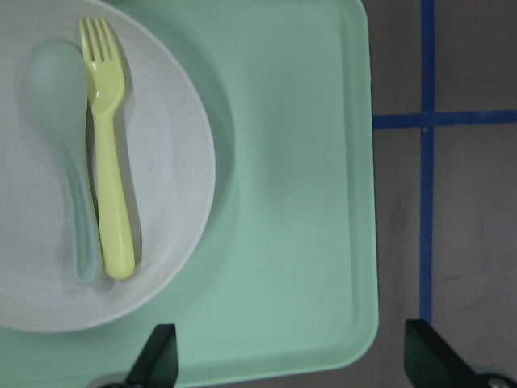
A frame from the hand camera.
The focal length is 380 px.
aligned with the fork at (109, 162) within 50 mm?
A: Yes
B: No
B
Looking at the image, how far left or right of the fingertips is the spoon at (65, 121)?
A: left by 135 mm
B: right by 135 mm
A
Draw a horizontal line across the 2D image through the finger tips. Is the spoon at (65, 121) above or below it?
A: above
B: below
A
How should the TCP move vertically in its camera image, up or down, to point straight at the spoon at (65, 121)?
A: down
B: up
B
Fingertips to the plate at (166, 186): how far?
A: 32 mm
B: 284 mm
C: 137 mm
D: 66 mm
C
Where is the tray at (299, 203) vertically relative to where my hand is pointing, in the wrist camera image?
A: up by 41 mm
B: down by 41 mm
A
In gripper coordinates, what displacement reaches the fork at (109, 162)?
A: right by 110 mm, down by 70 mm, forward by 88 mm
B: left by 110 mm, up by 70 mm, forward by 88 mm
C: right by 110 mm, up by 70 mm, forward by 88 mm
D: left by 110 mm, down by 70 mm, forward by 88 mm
B
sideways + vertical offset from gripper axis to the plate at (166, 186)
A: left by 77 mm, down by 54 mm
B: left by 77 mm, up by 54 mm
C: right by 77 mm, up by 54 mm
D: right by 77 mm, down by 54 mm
B
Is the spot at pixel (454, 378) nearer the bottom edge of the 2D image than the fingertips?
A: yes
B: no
A
